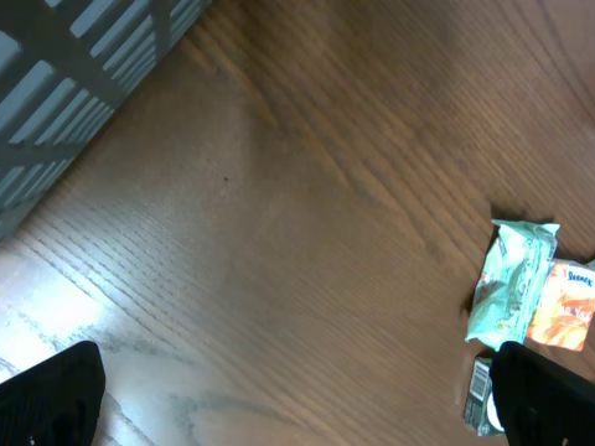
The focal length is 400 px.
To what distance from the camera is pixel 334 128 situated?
1.022ft

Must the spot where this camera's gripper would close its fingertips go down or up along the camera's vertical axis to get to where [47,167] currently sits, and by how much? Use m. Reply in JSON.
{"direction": "up", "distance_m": 0.062}

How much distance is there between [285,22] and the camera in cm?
29.4

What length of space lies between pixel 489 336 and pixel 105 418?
0.31 metres

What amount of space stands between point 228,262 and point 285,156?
0.09 meters

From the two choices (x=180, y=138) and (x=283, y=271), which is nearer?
(x=180, y=138)

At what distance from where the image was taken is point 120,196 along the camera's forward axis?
0.28 m

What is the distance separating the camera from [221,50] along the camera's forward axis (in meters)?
0.28

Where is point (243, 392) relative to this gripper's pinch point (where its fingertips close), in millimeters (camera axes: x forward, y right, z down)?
(224, -41, 101)

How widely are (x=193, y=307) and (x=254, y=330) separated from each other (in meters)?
0.05

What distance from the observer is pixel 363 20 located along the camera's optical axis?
1.008ft

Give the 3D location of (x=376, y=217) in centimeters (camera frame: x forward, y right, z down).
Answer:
(32.9, 6.4, -0.5)

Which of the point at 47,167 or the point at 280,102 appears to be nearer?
the point at 47,167

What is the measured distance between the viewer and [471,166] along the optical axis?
0.34m

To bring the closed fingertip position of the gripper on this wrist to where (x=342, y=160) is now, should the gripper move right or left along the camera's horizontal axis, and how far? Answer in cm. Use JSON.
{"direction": "right", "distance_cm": 3.7}

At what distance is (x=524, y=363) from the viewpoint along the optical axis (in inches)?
3.15

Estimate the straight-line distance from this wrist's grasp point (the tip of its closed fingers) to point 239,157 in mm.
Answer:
222

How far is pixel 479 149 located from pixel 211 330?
0.876 feet

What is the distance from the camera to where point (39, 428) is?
3.01 inches

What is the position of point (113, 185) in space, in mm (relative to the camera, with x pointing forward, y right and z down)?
(278, -128, -26)

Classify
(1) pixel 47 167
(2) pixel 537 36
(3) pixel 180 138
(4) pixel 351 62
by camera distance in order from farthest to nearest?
1. (2) pixel 537 36
2. (4) pixel 351 62
3. (3) pixel 180 138
4. (1) pixel 47 167

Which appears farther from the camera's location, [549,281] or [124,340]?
[549,281]

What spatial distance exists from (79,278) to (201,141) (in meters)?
0.13

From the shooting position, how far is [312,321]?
12.87 inches

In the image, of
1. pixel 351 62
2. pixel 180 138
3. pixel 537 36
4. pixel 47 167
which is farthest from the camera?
pixel 537 36

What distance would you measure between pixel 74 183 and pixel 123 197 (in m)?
0.03

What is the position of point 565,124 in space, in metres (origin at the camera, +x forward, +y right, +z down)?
(0.362, 0.242, -0.089)
